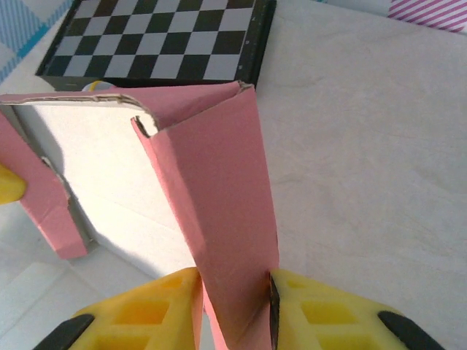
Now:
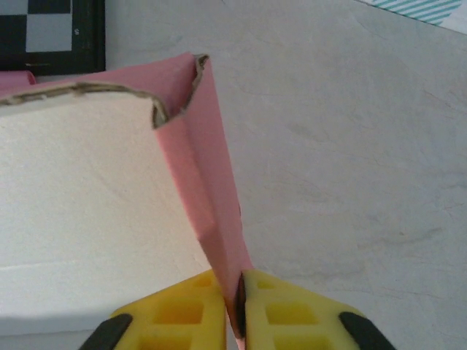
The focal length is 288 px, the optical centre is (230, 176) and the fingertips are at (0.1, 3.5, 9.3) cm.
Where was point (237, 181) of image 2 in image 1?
[348, 211]
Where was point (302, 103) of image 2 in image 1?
[437, 148]
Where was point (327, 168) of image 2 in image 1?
[456, 221]
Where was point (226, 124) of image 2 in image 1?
[348, 157]
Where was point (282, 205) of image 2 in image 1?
[392, 247]
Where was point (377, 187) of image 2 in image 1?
out of view
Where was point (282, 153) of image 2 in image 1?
[403, 194]
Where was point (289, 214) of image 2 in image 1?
[398, 258]
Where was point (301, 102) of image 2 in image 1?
[436, 148]
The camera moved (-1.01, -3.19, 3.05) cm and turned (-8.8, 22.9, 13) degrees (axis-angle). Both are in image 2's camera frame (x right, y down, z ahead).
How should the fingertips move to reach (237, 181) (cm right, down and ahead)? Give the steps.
In image 1: (348, 211)
Lens distortion: small
Corrected for the turn = (348, 211) rotated by (8.8, -22.9, -13) degrees = (227, 153)
Disparity in y = 153 − 181 = -28 px
Pixels from centre = 153 − 176 = -23 px
Depth = (focal length × move down − pixels from centre × move ahead) ÷ disparity = (288 × (-3.19) − (-23) × 3.05) ÷ (-28) = (-918.72 − (-70.15)) ÷ (-28) = -848.57 ÷ (-28) = 30.3 cm
Right of the camera = (x − centre x) × depth ÷ focal length = (237 − 230) × 30.3 ÷ 288 = 0.7 cm
Down from the camera = (y − centre y) × depth ÷ focal length = (181 − 176) × 30.3 ÷ 288 = 0.5 cm
Offset = (right, down, depth) − fingertips = (0.7, 0.5, 30.3) − (0.1, 3.5, 9.3) = (0.6, -3.0, 21.0) cm
Is that point where the fingertips would close? no
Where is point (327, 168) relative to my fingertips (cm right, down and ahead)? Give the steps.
In image 1: (456, 221)
Lens distortion: small
Corrected for the turn = (456, 221) rotated by (8.8, -22.9, -13) degrees = (308, 141)
Disparity in y = 141 − 168 = -27 px
Pixels from centre = 141 − 176 = -35 px
Depth = (focal length × move down − pixels from centre × move ahead) ÷ disparity = (288 × (-3.19) − (-35) × 3.05) ÷ (-27) = (-918.72 − (-106.75)) ÷ (-27) = -811.97 ÷ (-27) = 30.1 cm
Right of the camera = (x − centre x) × depth ÷ focal length = (327 − 230) × 30.1 ÷ 288 = 10.1 cm
Down from the camera = (y − centre y) × depth ÷ focal length = (168 − 176) × 30.1 ÷ 288 = -0.8 cm
Offset = (right, down, depth) − fingertips = (10.1, -0.8, 30.1) − (0.1, 3.5, 9.3) = (10.0, -4.3, 20.8) cm
Is that point where the fingertips would close? no
